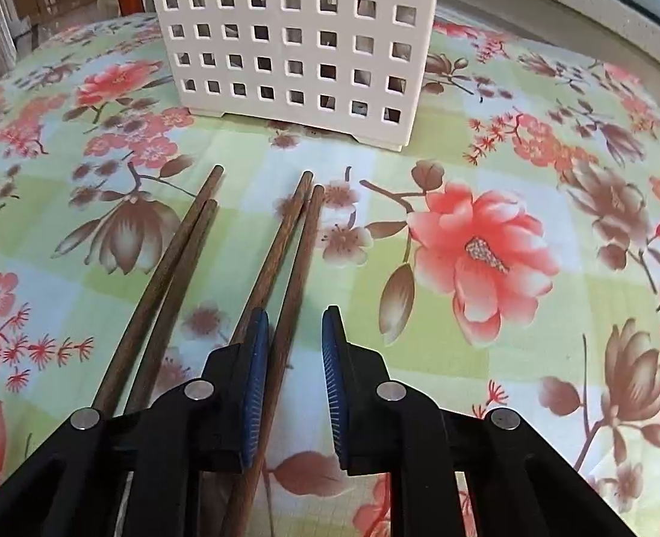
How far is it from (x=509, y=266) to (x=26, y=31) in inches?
183.50

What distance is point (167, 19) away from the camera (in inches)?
5.62

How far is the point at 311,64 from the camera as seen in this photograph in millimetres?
152

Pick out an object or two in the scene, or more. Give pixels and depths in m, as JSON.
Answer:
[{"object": "white perforated utensil basket", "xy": [292, 13], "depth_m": 0.131}]

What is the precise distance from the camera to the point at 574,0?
0.276 meters

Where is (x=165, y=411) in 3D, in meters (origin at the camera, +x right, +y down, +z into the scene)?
(-0.033, 0.031, 0.068)

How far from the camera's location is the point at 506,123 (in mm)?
208

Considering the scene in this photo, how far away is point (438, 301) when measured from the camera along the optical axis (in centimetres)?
13.8

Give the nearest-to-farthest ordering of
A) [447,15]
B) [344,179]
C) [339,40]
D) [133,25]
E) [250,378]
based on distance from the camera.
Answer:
[250,378]
[339,40]
[344,179]
[133,25]
[447,15]

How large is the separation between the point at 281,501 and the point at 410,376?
5.9cm

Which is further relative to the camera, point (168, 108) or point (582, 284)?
point (168, 108)

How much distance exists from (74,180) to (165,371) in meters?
0.128

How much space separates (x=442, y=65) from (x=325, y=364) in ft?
0.799

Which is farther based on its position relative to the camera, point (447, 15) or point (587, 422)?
point (447, 15)

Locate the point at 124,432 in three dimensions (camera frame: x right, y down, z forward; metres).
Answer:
(-0.043, 0.037, 0.067)

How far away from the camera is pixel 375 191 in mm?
167

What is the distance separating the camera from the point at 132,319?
124mm

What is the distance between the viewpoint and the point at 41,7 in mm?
2333
